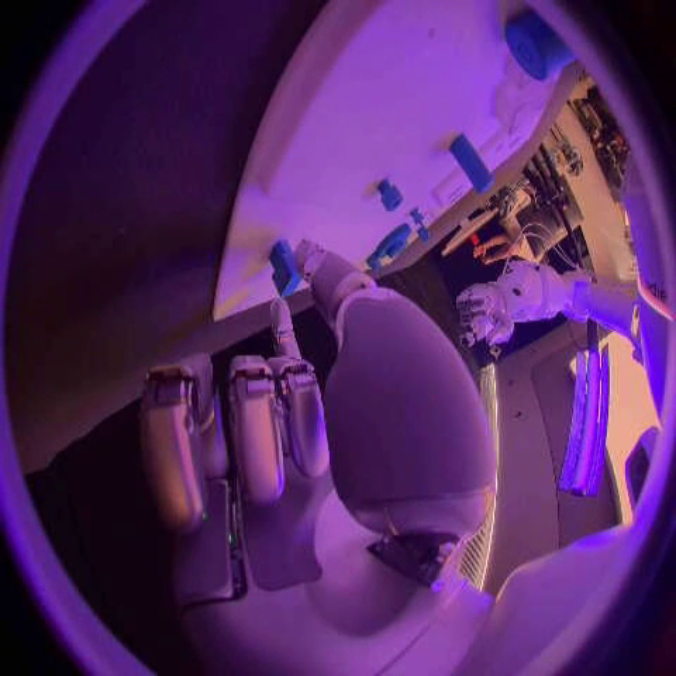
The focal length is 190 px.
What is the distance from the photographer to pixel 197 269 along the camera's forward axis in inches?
3.68

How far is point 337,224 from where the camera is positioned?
14.5cm

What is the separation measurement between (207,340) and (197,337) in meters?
0.021

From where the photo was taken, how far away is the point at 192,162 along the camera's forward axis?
48 millimetres

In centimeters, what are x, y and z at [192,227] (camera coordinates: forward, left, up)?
(7.0, 6.7, 4.2)

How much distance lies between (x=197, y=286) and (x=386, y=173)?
0.134m

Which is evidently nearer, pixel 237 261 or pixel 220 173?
pixel 220 173

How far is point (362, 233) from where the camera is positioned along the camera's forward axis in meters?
0.189

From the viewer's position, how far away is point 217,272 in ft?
0.355

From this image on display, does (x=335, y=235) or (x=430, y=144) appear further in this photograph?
(x=335, y=235)

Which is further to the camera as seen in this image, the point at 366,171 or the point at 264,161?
the point at 366,171

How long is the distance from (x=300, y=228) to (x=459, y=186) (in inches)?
9.44

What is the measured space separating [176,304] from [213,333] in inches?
2.97

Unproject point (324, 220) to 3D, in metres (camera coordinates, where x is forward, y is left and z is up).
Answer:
(0.129, 0.006, 0.069)

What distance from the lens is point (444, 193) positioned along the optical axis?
190 mm

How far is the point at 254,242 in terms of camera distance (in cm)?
10.3

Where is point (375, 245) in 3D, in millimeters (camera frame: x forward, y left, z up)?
(251, -60, 104)

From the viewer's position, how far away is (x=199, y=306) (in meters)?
0.122

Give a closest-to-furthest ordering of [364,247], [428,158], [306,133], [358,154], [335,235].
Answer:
[306,133], [358,154], [428,158], [335,235], [364,247]

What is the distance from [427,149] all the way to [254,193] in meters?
0.111

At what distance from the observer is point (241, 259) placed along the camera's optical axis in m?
0.108

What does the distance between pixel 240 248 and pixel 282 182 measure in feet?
0.158

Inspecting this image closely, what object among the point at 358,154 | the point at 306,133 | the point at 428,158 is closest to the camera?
the point at 306,133
